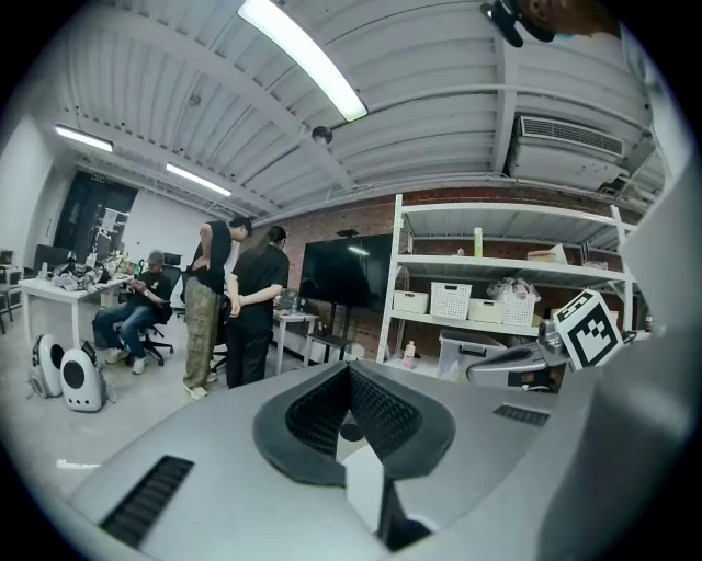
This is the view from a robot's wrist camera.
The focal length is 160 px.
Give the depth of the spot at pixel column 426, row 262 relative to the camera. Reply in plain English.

The depth at the spot at pixel column 426, row 262 is 1.14m.

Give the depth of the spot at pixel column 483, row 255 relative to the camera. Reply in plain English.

The depth at the spot at pixel column 483, row 255 is 1.44m.

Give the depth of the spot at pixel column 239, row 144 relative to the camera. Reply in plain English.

The depth at the spot at pixel column 239, row 144 is 1.72m.

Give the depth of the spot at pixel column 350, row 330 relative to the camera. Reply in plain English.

The depth at the spot at pixel column 350, row 330 is 2.12m.

